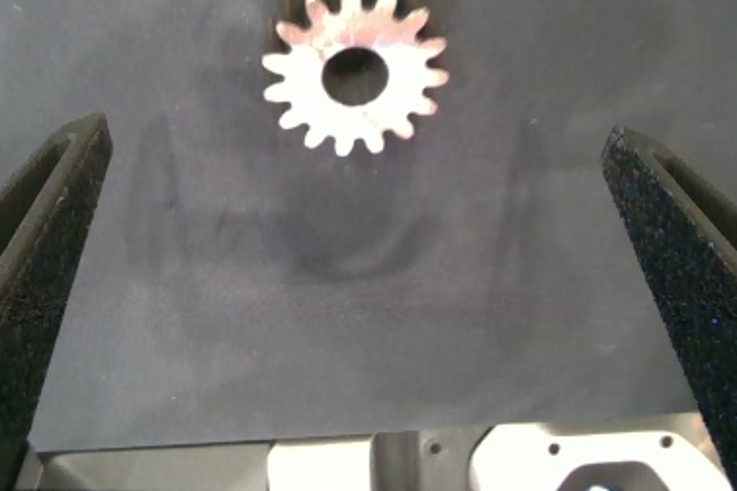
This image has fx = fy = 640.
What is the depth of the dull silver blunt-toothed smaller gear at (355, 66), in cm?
14.4
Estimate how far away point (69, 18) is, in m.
0.16
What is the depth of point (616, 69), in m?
0.17
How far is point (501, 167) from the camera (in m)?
0.18
